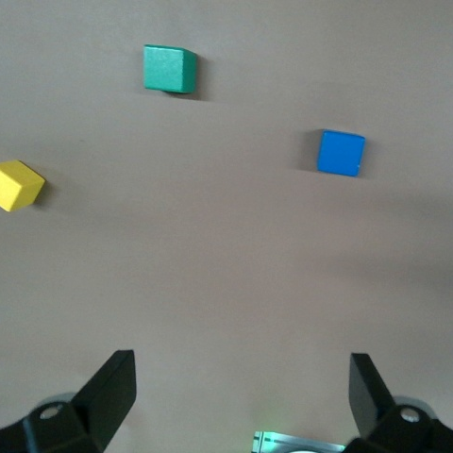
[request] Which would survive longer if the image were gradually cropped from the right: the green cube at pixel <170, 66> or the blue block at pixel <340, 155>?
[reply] The green cube
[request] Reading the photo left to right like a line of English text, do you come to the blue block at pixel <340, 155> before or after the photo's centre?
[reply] After
